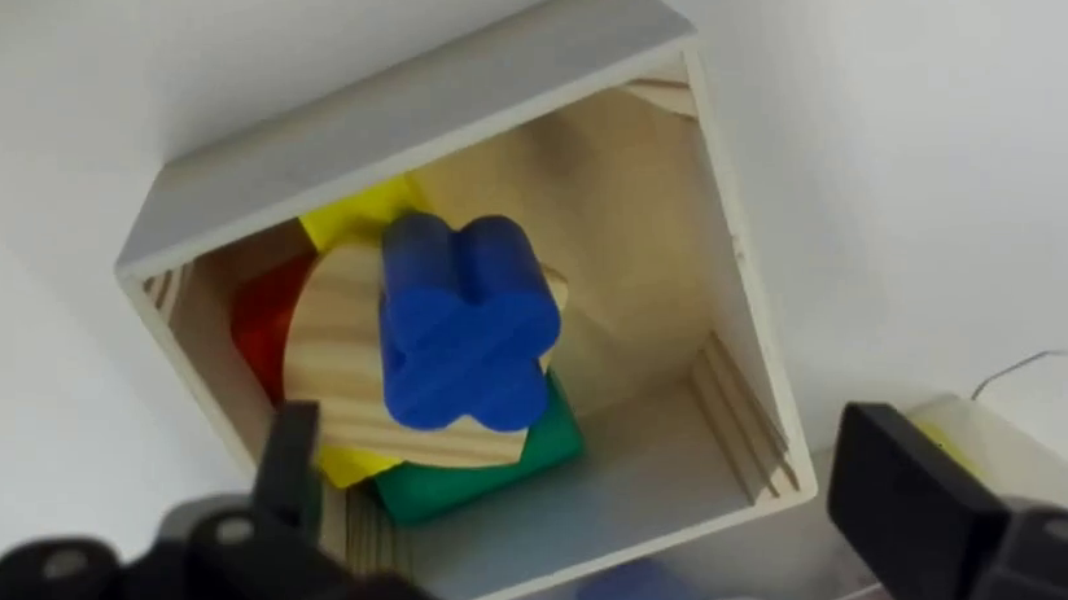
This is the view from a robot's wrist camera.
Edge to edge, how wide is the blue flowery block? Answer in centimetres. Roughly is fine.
4
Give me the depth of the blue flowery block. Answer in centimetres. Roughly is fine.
20
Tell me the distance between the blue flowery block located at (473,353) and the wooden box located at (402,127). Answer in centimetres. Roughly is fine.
5
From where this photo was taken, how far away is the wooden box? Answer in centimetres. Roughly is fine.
21
